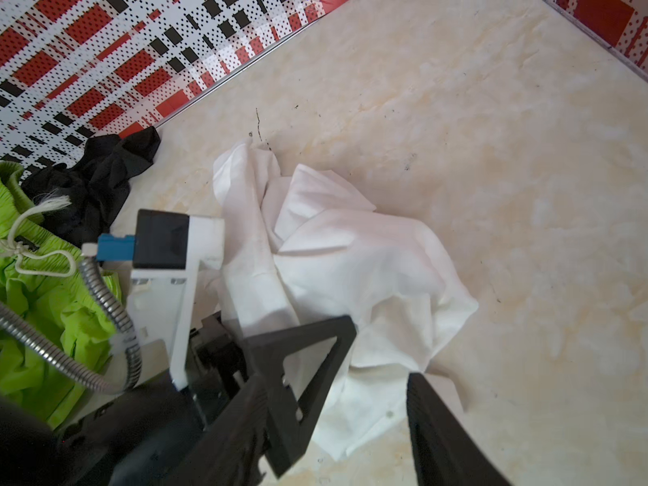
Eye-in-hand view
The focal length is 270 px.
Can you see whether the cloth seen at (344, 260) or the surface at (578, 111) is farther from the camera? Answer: surface at (578, 111)
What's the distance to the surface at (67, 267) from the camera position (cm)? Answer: 38.0
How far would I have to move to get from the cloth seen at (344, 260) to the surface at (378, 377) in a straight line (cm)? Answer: 8.1
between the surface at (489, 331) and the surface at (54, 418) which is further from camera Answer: surface at (54, 418)
